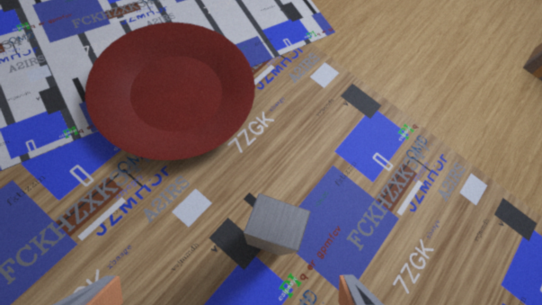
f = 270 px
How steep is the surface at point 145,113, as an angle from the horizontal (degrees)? 0
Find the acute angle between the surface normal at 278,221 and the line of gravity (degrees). 0
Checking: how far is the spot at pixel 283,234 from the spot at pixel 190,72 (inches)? 10
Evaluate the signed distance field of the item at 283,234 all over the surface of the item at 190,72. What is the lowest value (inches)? 3
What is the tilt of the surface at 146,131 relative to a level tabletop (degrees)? 22
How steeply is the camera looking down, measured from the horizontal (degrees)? 67
